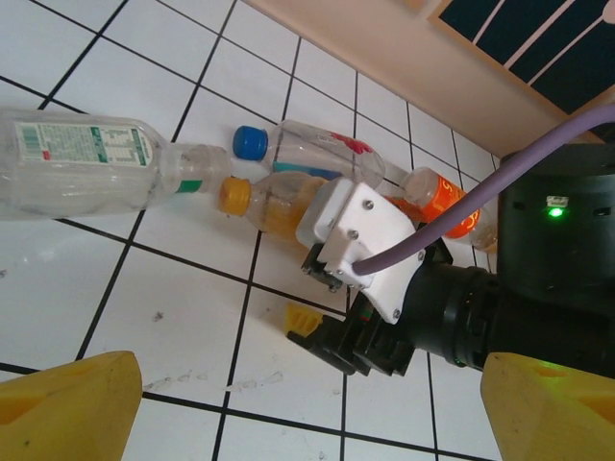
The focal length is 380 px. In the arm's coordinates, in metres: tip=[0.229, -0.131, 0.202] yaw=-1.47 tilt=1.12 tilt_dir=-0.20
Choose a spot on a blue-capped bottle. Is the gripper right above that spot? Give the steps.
Blue-capped bottle: pixel (307, 154)
Spot straight below the gripper: (147, 432)
Error right in the image ≈ 0.085 m
Error up in the image ≈ 0.236 m
Image right, in the arm's axes = (cos(yaw), sin(yaw)) = (cos(-1.47), sin(-1.47)) = (0.101, -0.995)
Image up, in the arm's axes = (-sin(yaw), cos(yaw)) = (0.995, 0.101)
Move = error right · image right + error up · image up = 0.085 · (0.101, -0.995) + 0.236 · (0.995, 0.101) = (0.243, -0.061) m
Goal = tip + move = (0.229, -0.131) + (0.243, -0.061) = (0.472, -0.192) m
Distance to move = √(0.243² + (-0.061)²) = 0.251 m
Lined up (within 0.02 m)? 0.251 ≥ 0.02, so no
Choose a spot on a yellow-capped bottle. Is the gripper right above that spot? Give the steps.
Yellow-capped bottle: pixel (270, 203)
Spot straight below the gripper: (147, 432)
Error right in the image ≈ 0.047 m
Error up in the image ≈ 0.158 m
Image right, in the arm's axes = (cos(yaw), sin(yaw)) = (cos(-1.47), sin(-1.47)) = (0.101, -0.995)
Image up, in the arm's axes = (-sin(yaw), cos(yaw)) = (0.995, 0.101)
Move = error right · image right + error up · image up = 0.047 · (0.101, -0.995) + 0.158 · (0.995, 0.101) = (0.162, -0.031) m
Goal = tip + move = (0.229, -0.131) + (0.162, -0.031) = (0.391, -0.162) m
Distance to move = √(0.162² + (-0.031)²) = 0.165 m
Lined up (within 0.02 m)? 0.165 ≥ 0.02, so no
